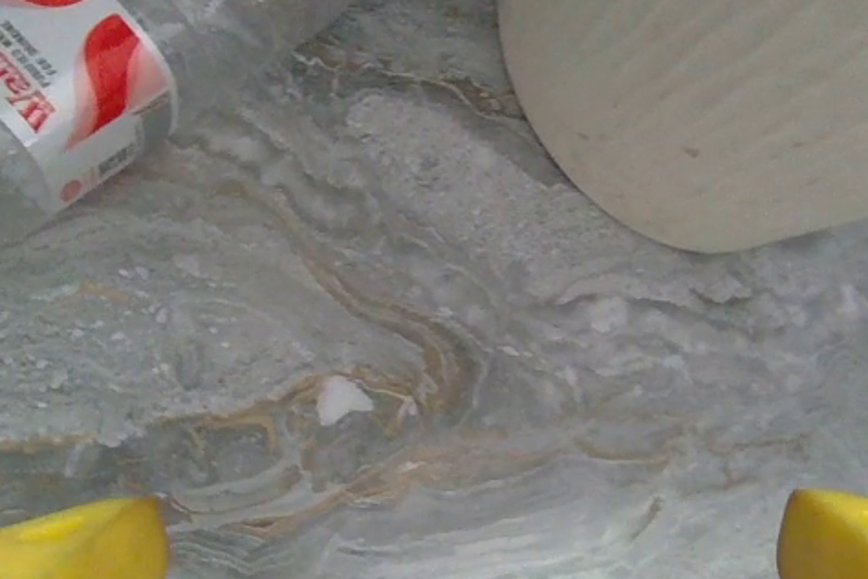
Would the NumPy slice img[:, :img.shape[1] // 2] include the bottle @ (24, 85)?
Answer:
yes
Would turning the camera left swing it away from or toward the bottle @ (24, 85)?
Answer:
toward
